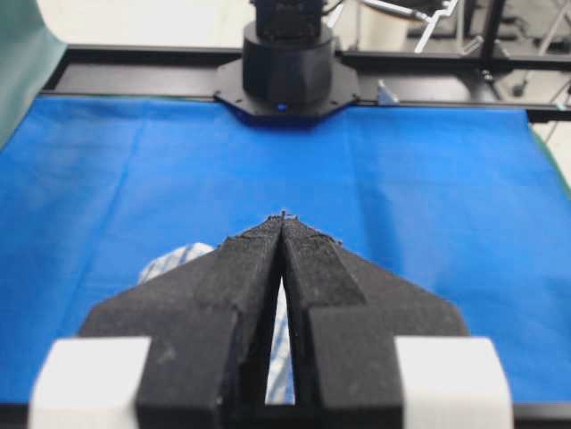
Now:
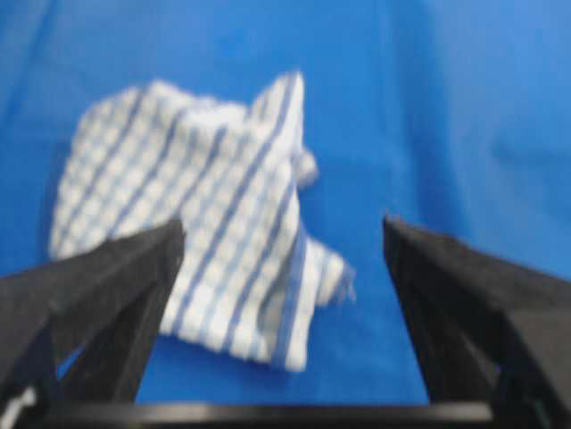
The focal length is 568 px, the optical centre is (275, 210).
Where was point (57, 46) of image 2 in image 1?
[117, 225]
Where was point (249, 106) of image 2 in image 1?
hidden
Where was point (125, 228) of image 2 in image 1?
hidden
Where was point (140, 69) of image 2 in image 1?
[177, 239]
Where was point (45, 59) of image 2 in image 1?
[108, 233]
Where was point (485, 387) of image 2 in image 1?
on the gripper
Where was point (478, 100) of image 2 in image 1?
[424, 257]
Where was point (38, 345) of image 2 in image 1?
on the gripper
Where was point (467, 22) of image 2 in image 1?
[415, 207]
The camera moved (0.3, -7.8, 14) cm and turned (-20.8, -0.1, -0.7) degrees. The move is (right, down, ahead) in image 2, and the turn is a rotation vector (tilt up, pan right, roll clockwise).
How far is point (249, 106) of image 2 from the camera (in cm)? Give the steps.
In image 1: hidden, so can't triangulate
Estimated depth ≈ 41.8 cm
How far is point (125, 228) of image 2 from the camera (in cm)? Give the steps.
In image 1: hidden, so can't triangulate
Estimated depth ≈ 34.7 cm
